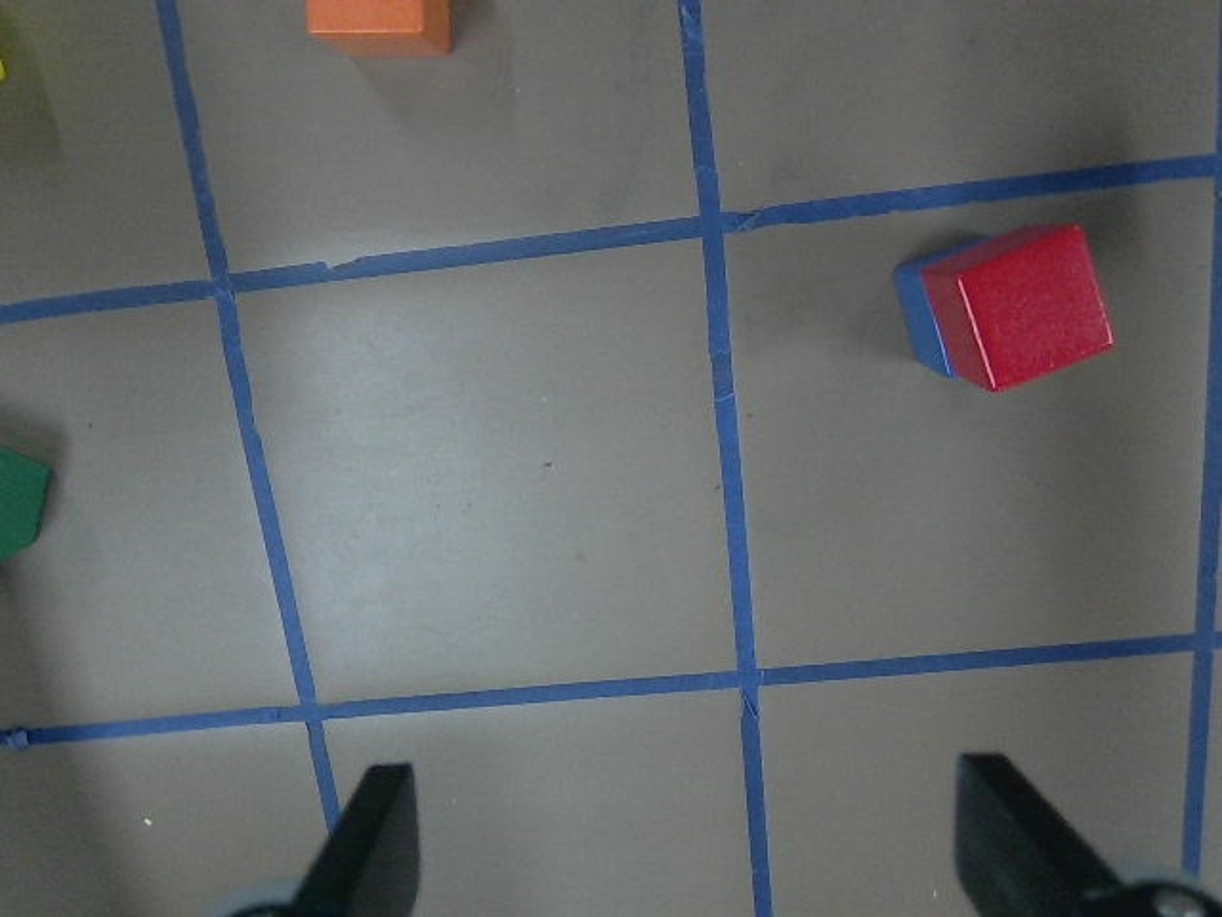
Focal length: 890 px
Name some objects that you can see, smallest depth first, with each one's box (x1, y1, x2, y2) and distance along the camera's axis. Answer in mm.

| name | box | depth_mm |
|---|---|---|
| red cube | [920, 225, 1113, 392] | 336 |
| green cube | [0, 449, 50, 560] | 462 |

